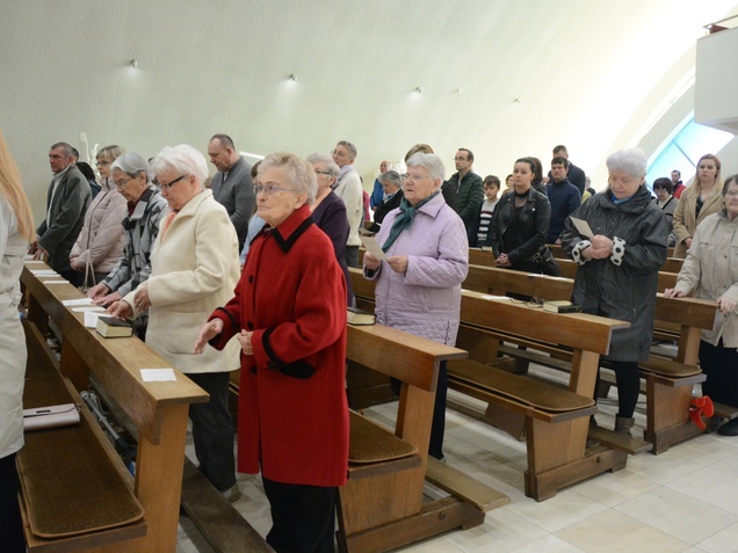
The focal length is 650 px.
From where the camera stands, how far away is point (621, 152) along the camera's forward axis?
3.29 meters

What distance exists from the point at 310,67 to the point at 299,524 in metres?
9.01

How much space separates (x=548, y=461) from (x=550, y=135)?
12.1 m

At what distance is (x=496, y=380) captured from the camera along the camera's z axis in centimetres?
324

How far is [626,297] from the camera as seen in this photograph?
11.2 feet

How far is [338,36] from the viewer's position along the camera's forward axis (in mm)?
10135

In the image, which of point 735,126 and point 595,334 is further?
point 735,126

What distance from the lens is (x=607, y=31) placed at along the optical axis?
13.3 metres

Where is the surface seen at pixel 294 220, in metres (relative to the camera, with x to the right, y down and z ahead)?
(-0.23, -0.17, 2.01)

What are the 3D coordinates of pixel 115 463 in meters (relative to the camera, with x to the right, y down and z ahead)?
(-0.84, 0.62, 2.14)

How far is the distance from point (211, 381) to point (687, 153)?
15359mm

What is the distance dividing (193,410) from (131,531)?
939 millimetres

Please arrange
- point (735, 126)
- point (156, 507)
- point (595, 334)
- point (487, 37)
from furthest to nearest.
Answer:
1. point (487, 37)
2. point (735, 126)
3. point (595, 334)
4. point (156, 507)

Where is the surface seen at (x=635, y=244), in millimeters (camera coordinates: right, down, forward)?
(1399, -171, 3378)

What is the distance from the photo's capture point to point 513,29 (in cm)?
1186

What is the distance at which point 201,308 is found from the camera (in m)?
2.64

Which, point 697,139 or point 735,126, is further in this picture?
point 697,139

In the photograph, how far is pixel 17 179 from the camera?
176cm

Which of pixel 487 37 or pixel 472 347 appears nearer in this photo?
pixel 472 347

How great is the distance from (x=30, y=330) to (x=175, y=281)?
1.85 m

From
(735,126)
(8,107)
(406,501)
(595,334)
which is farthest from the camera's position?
(735,126)

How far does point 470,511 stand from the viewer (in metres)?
2.70

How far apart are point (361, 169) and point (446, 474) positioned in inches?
354
